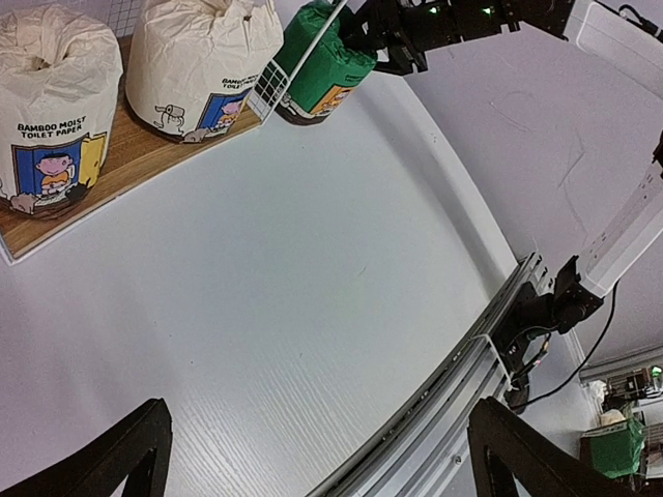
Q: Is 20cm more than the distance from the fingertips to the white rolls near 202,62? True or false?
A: False
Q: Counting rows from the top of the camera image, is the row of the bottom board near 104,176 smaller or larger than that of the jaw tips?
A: The row number is smaller for the bottom board near 104,176.
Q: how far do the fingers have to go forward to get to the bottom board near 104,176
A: Something like 19.5cm.
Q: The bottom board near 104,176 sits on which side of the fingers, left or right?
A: Left!
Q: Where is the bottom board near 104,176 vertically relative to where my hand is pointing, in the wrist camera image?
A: 2.8cm up.
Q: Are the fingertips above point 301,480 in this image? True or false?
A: True.
